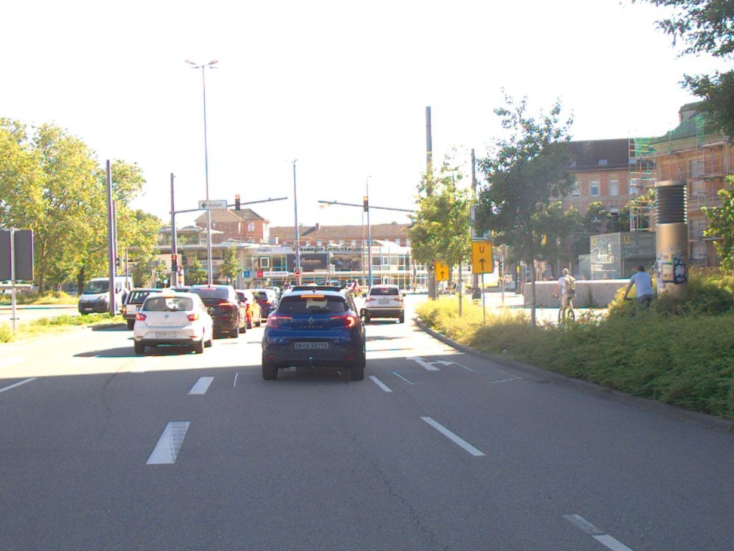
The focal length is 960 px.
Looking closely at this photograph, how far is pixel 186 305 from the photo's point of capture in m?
23.9

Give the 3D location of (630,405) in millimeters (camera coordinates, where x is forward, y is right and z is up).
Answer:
(12735, 3513, -1650)

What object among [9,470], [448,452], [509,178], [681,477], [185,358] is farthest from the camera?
[185,358]

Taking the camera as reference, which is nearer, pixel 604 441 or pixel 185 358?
pixel 604 441

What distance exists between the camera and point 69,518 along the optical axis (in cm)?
661

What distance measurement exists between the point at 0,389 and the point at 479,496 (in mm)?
10195

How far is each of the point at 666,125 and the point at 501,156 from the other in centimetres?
5168

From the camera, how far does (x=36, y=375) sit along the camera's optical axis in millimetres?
18040

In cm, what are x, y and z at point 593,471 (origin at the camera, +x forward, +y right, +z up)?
(820, 195, -160)

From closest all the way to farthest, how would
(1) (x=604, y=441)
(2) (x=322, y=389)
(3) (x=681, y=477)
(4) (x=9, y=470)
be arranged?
(3) (x=681, y=477), (4) (x=9, y=470), (1) (x=604, y=441), (2) (x=322, y=389)

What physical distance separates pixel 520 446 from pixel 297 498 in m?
3.14

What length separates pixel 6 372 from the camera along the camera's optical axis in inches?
725

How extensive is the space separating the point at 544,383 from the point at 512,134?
7.48m

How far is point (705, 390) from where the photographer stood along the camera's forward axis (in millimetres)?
11281

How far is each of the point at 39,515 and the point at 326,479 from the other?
2300 millimetres

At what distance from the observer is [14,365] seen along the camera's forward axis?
20051mm

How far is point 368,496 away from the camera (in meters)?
7.26

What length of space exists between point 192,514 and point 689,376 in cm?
693

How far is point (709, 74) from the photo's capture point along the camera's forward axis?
11630 mm

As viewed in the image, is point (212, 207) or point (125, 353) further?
point (212, 207)

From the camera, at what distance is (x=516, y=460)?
874 cm

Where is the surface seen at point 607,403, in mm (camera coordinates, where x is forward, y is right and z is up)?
(13006, 3267, -1655)

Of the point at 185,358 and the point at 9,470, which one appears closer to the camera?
the point at 9,470
